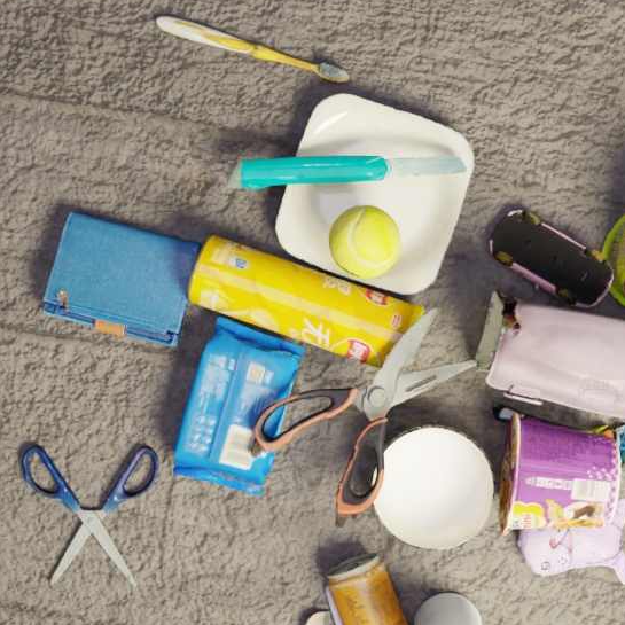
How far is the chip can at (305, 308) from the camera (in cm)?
98.8
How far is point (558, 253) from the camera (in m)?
0.976
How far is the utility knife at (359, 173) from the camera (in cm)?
97.2
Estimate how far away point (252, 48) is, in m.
0.989
